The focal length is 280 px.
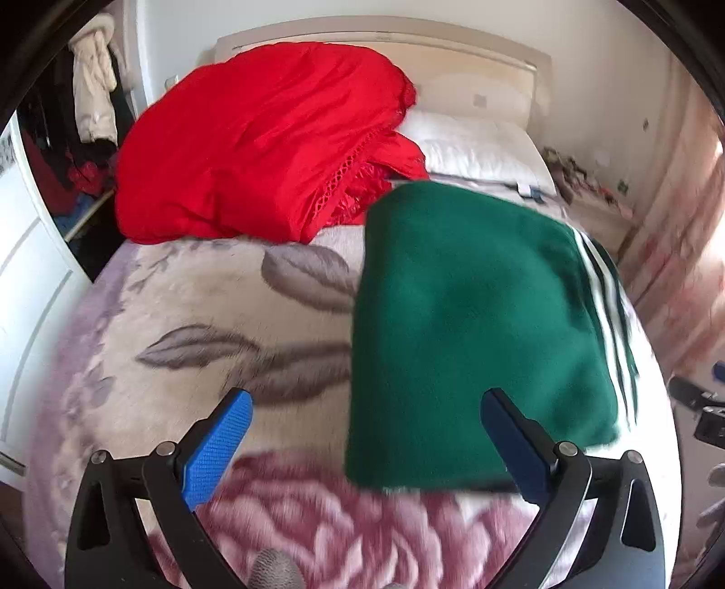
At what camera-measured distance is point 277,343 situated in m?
0.33

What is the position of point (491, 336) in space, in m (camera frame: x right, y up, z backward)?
(0.087, -0.021, -0.176)

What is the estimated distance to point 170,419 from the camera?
0.25 m

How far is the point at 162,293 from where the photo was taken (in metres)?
0.38

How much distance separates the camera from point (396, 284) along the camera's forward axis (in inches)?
7.99

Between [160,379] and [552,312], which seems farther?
[160,379]

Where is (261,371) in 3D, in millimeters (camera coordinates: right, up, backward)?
(-118, -75, -303)

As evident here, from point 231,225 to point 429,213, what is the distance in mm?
384

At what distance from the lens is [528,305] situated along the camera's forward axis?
7.33 inches

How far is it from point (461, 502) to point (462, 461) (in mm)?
128

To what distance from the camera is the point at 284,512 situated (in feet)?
0.67

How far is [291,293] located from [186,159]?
39.6 cm

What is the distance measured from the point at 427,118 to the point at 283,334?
0.80m

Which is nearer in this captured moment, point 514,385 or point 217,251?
point 514,385

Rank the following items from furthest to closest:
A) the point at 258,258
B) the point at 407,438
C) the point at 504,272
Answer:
the point at 258,258 → the point at 504,272 → the point at 407,438

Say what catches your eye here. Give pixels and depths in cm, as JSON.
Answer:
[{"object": "red bedding", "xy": [263, 145], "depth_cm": 43.4}, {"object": "floral bedspread", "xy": [181, 290], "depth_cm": 38.2}]

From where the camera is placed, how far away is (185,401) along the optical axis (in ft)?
0.88

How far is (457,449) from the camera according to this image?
0.14 metres
